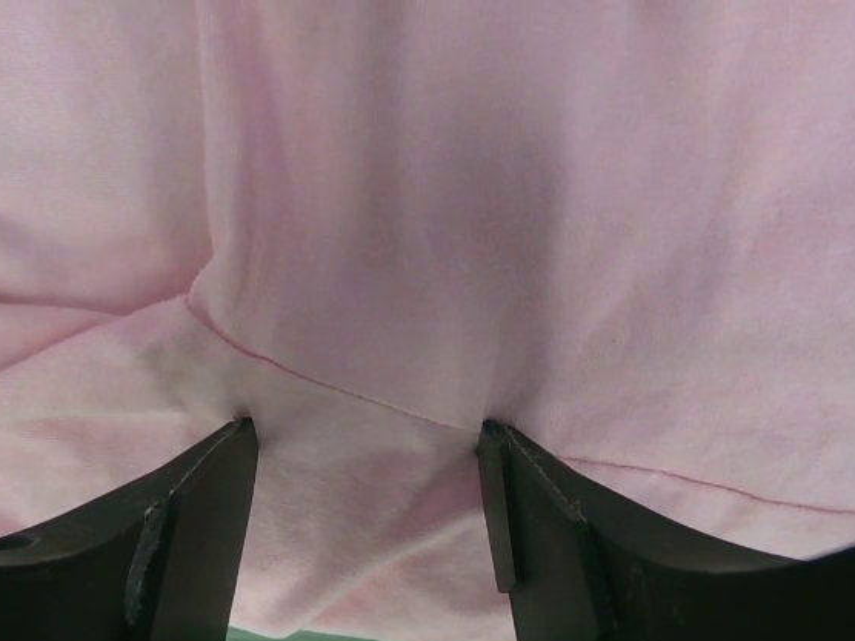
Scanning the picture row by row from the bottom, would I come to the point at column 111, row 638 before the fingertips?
Yes.
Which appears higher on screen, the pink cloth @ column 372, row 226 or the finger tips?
The pink cloth @ column 372, row 226.
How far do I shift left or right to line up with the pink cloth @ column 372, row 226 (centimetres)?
0.1 cm to the right.
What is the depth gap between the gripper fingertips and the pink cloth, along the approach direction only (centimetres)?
2.3 cm.
